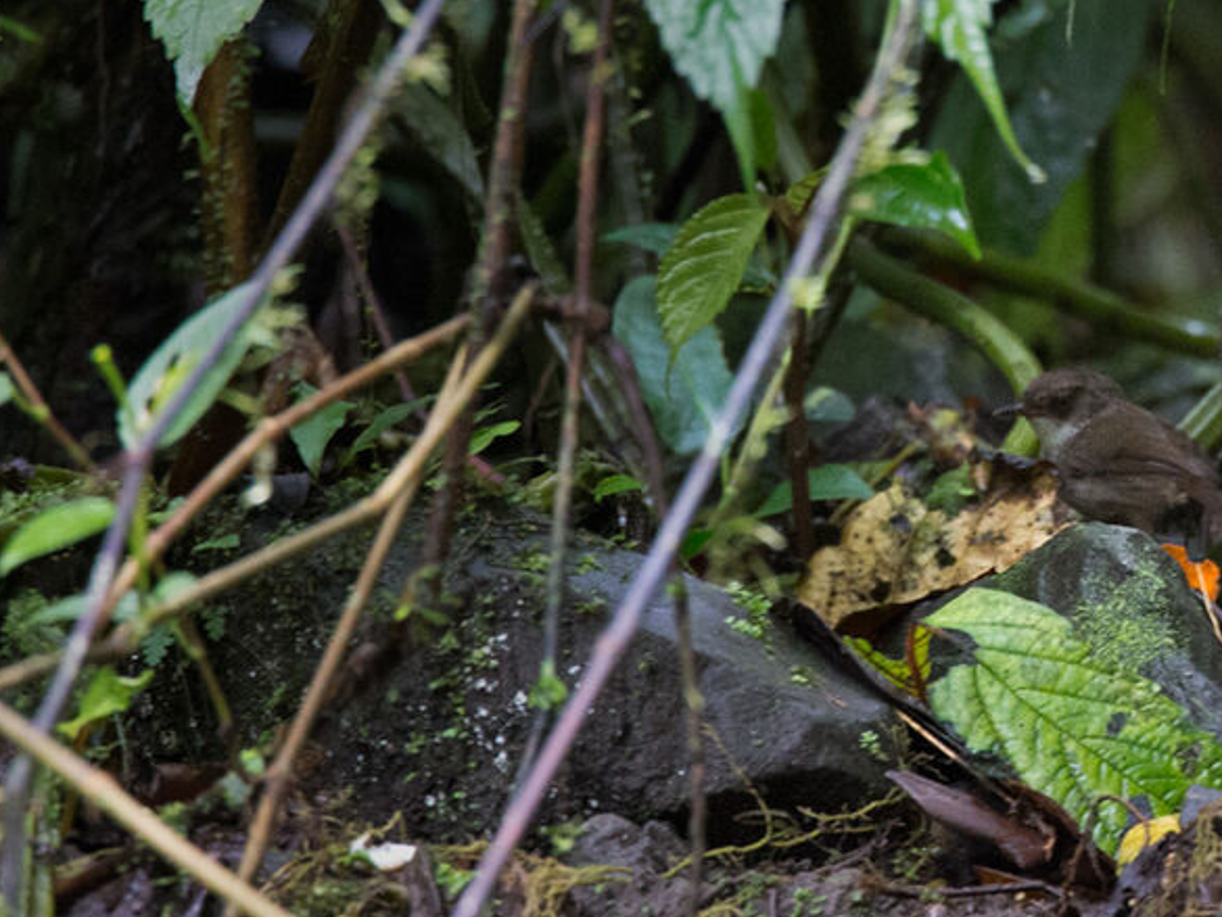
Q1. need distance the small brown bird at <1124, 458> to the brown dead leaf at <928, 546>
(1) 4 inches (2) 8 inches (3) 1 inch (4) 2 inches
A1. (1)

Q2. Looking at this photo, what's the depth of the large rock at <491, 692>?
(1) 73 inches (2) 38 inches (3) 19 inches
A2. (2)

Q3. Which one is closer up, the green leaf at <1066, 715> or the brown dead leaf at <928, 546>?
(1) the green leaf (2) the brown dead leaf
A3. (1)

